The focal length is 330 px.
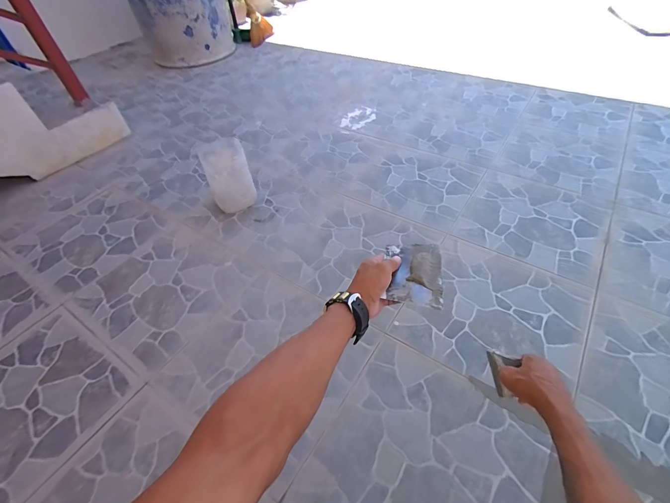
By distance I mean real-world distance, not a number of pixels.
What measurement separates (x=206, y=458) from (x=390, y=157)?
4.074ft

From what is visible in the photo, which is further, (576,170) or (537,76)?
(537,76)

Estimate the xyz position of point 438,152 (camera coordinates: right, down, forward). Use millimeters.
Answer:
(413, -393, 1316)

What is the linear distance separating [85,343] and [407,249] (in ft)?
2.749

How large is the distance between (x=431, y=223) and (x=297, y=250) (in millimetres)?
439

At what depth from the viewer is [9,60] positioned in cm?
184.0

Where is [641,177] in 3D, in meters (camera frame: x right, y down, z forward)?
(1.055, -0.254, 1.135)

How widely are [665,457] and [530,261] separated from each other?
479mm

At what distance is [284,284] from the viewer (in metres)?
0.915

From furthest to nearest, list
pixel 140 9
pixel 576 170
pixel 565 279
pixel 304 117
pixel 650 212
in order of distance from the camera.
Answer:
1. pixel 140 9
2. pixel 304 117
3. pixel 576 170
4. pixel 650 212
5. pixel 565 279

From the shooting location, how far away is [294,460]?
2.114 ft

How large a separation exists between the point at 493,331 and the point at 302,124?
47.37 inches

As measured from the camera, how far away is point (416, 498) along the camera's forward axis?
0.594 metres

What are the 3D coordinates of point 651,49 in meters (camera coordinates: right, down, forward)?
(1.853, -1.180, 1.933)

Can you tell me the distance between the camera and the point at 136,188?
124.8 cm

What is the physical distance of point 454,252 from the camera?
38.32 inches

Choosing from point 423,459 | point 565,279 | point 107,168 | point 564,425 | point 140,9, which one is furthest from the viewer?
point 140,9

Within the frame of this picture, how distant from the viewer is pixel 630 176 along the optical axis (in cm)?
114.4

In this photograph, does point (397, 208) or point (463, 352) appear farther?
point (397, 208)

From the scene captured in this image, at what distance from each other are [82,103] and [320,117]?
3.404 ft

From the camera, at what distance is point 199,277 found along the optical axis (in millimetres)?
959

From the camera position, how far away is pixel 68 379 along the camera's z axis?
2.561 feet
